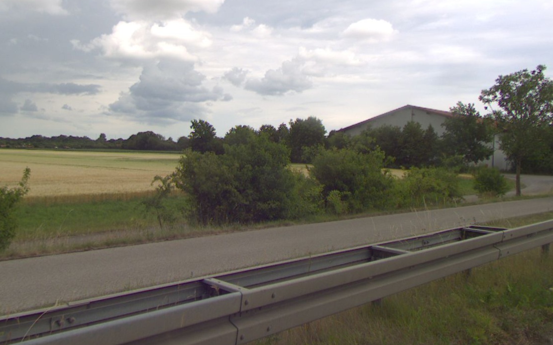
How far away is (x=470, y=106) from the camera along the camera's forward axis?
225 feet

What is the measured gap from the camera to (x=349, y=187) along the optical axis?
1646 cm

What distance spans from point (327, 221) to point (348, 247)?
361 cm

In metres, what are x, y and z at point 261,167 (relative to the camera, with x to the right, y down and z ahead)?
(-0.44, -0.12, 13.10)

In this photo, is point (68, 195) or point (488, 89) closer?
point (68, 195)

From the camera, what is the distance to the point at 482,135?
68231mm

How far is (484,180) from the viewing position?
26.9 m

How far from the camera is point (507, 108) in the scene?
29.0 m

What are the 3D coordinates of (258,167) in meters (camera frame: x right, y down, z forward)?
(-0.51, -0.12, 13.03)

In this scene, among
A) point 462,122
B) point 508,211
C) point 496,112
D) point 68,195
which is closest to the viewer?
point 508,211

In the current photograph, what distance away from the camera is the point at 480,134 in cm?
6999

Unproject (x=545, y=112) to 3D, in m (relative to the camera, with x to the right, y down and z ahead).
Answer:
(14.91, -3.29, 30.30)

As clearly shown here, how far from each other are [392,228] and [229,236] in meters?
4.04

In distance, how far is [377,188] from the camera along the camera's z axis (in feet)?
56.3

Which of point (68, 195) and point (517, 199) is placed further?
point (517, 199)

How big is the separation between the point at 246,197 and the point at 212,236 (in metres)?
3.22

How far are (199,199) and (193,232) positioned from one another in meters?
3.08

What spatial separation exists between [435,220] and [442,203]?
6604mm

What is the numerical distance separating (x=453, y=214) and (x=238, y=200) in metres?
7.11

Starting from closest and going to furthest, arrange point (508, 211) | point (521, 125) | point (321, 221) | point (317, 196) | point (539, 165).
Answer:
point (321, 221), point (317, 196), point (508, 211), point (521, 125), point (539, 165)

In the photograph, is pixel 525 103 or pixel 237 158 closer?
pixel 237 158

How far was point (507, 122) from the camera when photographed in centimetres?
2857

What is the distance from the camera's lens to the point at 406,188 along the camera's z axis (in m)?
17.9
